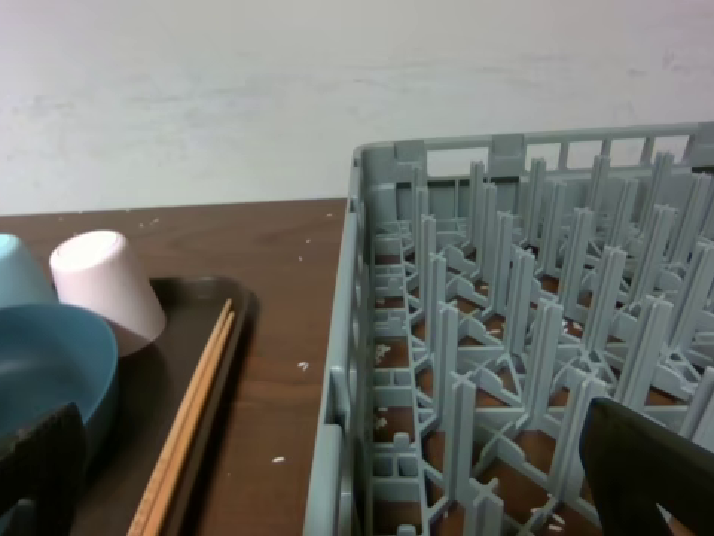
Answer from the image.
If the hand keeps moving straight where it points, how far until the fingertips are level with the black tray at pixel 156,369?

22.4 cm.

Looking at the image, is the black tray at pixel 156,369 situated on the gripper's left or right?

Left.

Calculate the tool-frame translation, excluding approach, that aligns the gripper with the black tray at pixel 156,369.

Left 13.6 cm, down 15.0 cm.

